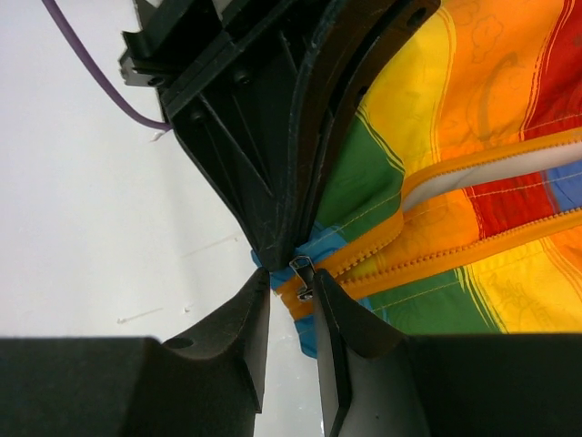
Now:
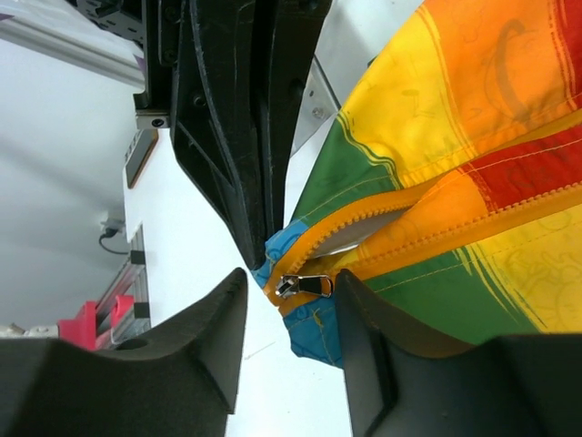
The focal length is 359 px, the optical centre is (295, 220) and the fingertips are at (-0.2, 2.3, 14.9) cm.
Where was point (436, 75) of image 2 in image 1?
[439, 84]
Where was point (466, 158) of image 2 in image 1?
[433, 166]
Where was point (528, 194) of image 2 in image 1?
[504, 226]
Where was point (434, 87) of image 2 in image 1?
[432, 95]
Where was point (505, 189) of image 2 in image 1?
[491, 220]
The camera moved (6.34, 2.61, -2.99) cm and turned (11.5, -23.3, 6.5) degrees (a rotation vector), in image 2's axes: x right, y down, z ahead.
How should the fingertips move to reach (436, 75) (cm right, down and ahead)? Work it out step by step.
Match in image 1: (439, 84)
Lens distortion: small
Without the rotation = (439, 84) rotated by (-11.5, 23.3, -6.5) degrees = (617, 108)
Parallax in x = 617 - 436 = 181 px
Pixels from centre = 617 - 295 = 322 px
Depth = (focal length * move right - pixels from centre * move ahead) / parallax = (359 * 6.34 - 322 * (-2.99)) / 181 = (2276.06 - (-962.78)) / 181 = 3238.84 / 181 = 17.9 cm
Right of the camera = (x - centre x) * depth / focal length = (436 - 295) * 17.9 / 359 = 7.0 cm
Down from the camera = (y - centre y) * depth / focal length = (75 - 220) * 17.9 / 359 = -7.2 cm
From the fingertips = (right, down, depth) - fingertips = (7.0, -7.2, 17.9) - (-0.2, 2.3, 14.9) = (7.2, -9.5, 3.0) cm
Would closing now pinch that exact spot? no
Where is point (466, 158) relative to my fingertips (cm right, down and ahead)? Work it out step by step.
Match in image 1: (433, 166)
Lens distortion: small
Without the rotation = (433, 166) rotated by (-11.5, 23.3, -6.5) degrees = (635, 205)
Parallax in x = 635 - 466 = 169 px
Pixels from centre = 635 - 295 = 340 px
Depth = (focal length * move right - pixels from centre * move ahead) / parallax = (359 * 6.34 - 340 * (-2.99)) / 169 = (2276.06 - (-1016.6)) / 169 = 3292.66 / 169 = 19.5 cm
Right of the camera = (x - centre x) * depth / focal length = (466 - 295) * 19.5 / 359 = 9.3 cm
Down from the camera = (y - centre y) * depth / focal length = (158 - 220) * 19.5 / 359 = -3.4 cm
From the fingertips = (right, down, depth) - fingertips = (9.3, -3.4, 19.5) - (-0.2, 2.3, 14.9) = (9.5, -5.7, 4.6) cm
Would closing now pinch that exact spot? no
